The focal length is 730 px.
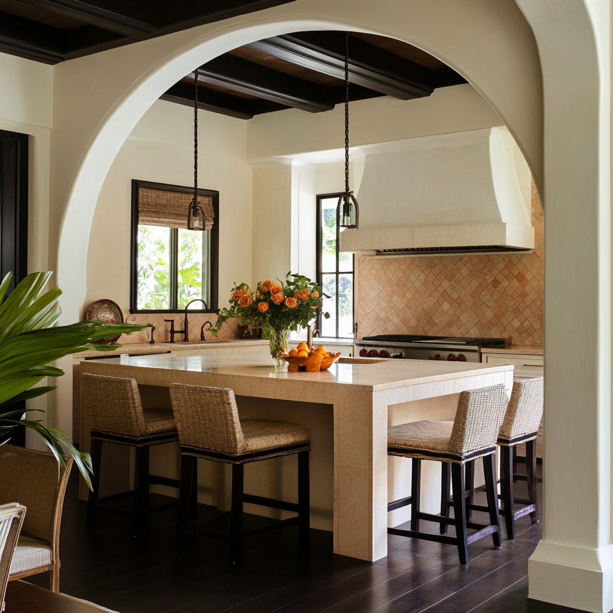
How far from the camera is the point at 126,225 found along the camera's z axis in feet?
22.6

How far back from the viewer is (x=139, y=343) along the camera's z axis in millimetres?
6816

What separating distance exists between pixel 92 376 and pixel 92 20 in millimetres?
2212

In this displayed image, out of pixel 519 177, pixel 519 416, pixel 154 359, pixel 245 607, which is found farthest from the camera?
pixel 519 177

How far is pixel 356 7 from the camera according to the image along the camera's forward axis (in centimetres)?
384

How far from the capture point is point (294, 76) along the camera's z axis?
668cm

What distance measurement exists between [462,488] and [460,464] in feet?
0.42

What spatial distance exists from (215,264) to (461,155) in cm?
282

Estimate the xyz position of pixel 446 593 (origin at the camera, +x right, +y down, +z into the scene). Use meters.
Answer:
(0.61, 1.24, 3.16)

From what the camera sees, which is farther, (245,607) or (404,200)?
(404,200)

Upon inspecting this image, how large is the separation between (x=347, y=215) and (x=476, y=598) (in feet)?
7.96

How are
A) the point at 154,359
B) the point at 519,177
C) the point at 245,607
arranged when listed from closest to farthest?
the point at 245,607, the point at 154,359, the point at 519,177

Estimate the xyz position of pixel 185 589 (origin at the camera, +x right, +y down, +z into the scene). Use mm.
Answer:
(-531, 1239, 3193)

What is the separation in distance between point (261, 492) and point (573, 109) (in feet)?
8.93

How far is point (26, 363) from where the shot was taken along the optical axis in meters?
1.74

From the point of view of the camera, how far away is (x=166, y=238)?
289 inches

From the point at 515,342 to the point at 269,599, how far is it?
415 centimetres

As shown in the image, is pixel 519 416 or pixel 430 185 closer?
pixel 519 416

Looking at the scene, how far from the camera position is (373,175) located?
270 inches

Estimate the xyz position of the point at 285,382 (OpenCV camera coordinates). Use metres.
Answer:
(-0.11, 0.40, 3.84)

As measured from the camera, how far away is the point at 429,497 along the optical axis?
437cm

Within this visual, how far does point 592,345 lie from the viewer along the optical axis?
10.1 feet

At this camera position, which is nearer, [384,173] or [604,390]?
[604,390]
